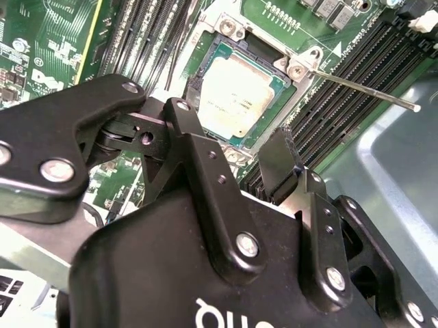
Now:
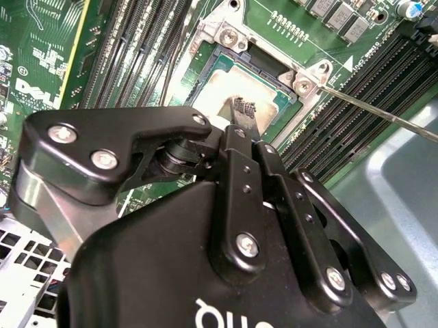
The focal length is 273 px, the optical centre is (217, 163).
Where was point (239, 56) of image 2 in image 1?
[237, 44]
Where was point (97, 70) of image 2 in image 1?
[107, 59]
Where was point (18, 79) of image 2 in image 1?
[34, 70]
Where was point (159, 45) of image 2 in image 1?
[164, 35]
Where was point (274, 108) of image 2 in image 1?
[270, 92]
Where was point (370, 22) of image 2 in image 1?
[355, 10]
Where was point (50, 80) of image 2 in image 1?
[64, 70]
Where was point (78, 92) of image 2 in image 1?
[90, 80]
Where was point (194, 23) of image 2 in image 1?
[196, 14]
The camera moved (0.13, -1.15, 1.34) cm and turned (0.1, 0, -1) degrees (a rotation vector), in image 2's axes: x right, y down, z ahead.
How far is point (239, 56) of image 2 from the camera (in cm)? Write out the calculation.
In image 1: (237, 44)
Lens distortion: small
With the camera's turn undone = (237, 44) rotated by (-0.1, 0, 1) degrees = (239, 45)
Disparity in y = 45 − 56 = -11 px
Pixels from centre = 45 − 163 = -118 px
Depth = (focal length × move down − pixels from centre × move ahead) ÷ disparity = (273 × (-1.15) − (-118) × 1.34) ÷ (-11) = (-313.95 − (-158.12)) ÷ (-11) = -155.83 ÷ (-11) = 14.2 cm
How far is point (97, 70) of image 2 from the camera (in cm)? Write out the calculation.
In image 1: (107, 59)
Lens distortion: small
With the camera's turn undone = (107, 59) rotated by (-0.1, 0, 1) degrees = (109, 58)
Disparity in x = 109 − 97 = 12 px
Pixels from centre = 109 − 217 = -108 px
Depth = (focal length × move right − pixels from centre × move ahead) ÷ disparity = (273 × 0.13 − (-108) × 1.34) ÷ 12 = (35.49 − (-144.72)) ÷ 12 = 180.21 ÷ 12 = 15.0 cm
